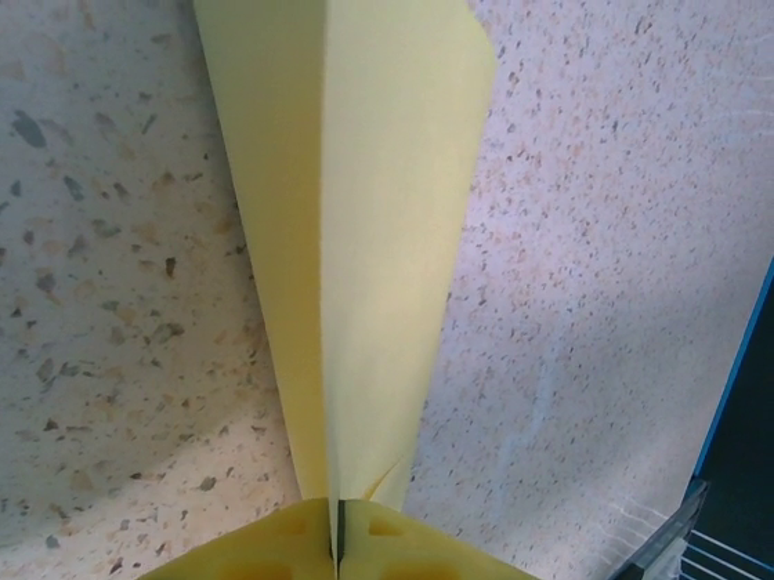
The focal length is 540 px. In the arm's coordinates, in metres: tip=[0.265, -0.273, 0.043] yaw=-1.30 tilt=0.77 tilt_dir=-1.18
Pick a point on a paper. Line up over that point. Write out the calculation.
Paper: at (351, 102)
Spot straight below the gripper: (232, 446)
Error right in the picture ≈ 0.022 m
Error up in the picture ≈ 0.069 m
Picture right, in the arm's axes = (cos(yaw), sin(yaw)) = (cos(-1.30), sin(-1.30)) = (0.267, -0.964)
Picture up, in the arm's axes = (-sin(yaw), cos(yaw)) = (0.964, 0.267)
Move = error right × picture right + error up × picture up = 0.022 × (0.267, -0.964) + 0.069 × (0.964, 0.267) = (0.072, -0.003) m
Goal = tip + move = (0.265, -0.273) + (0.072, -0.003) = (0.337, -0.276) m
Length of the move = √(0.072² + (-0.003)²) = 0.072 m
Already lined up (within 0.02 m)? 0.072 ≥ 0.02, so no
